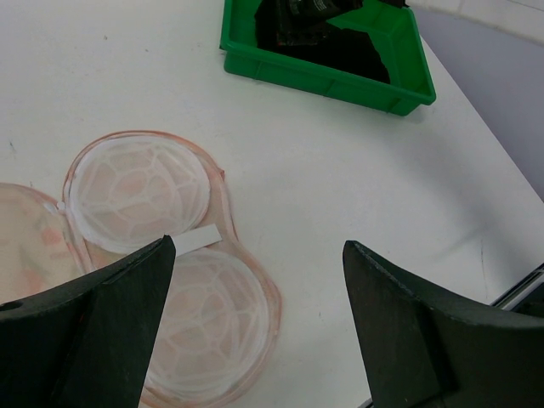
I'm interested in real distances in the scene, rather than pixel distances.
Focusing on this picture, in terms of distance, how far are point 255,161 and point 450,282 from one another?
34.1cm

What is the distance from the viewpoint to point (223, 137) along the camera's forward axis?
469 millimetres

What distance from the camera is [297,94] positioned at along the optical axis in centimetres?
54.7

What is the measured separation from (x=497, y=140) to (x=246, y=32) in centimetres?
54.8

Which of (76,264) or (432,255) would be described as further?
(432,255)

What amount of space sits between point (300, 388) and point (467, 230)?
0.381 metres

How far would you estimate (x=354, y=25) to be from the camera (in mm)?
672

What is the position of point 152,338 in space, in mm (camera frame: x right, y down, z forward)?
(-45, 50, 125)

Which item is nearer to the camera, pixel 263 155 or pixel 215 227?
pixel 215 227

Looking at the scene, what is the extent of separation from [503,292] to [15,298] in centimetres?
64.8

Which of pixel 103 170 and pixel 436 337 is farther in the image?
pixel 103 170

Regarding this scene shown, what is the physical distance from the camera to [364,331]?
0.118 m

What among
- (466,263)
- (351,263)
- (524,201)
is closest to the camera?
(351,263)

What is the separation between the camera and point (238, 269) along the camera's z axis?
400 mm

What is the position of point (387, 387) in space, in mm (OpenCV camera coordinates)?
(34, 52, 95)

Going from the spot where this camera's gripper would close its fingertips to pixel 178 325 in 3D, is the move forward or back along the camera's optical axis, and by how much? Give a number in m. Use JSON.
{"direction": "forward", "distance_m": 0.206}

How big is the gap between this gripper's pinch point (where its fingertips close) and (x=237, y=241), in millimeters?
268

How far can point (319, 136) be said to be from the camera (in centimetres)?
52.6

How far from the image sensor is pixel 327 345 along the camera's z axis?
0.399m

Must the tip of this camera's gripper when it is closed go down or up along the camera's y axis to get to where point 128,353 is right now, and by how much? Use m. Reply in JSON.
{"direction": "down", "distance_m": 0.029}

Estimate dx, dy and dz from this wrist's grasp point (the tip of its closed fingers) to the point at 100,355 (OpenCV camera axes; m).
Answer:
(-0.039, 0.022, -0.062)

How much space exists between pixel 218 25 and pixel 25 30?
273mm

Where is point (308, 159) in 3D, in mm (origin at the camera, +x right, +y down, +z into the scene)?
(57, -70, 501)

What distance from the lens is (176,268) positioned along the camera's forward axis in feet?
1.242

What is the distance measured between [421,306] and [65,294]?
0.087 m

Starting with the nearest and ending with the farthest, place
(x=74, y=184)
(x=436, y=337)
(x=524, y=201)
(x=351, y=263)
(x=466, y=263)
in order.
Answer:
(x=436, y=337), (x=351, y=263), (x=74, y=184), (x=466, y=263), (x=524, y=201)

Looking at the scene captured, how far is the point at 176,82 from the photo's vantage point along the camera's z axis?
0.481 meters
